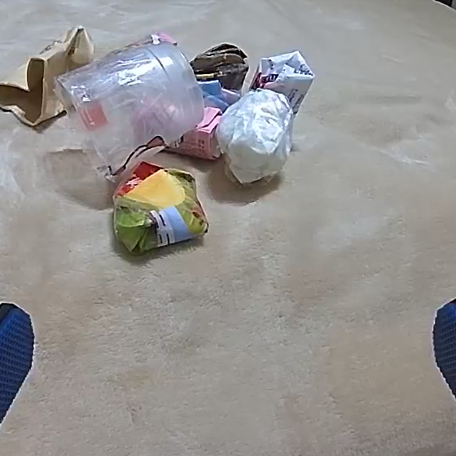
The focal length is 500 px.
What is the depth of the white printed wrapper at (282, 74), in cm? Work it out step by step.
True span ~ 4.0 cm
Edges: (259, 64), (309, 87)
Apparent span = sqrt((309 - 259)**2 + (87 - 64)**2) = 55 px
Distance = focal length * true span / apparent span = 500 * 4.0 / 55 = 36.4 cm
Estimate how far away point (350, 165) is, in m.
0.38
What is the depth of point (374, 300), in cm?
28.2
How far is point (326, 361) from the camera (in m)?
0.25
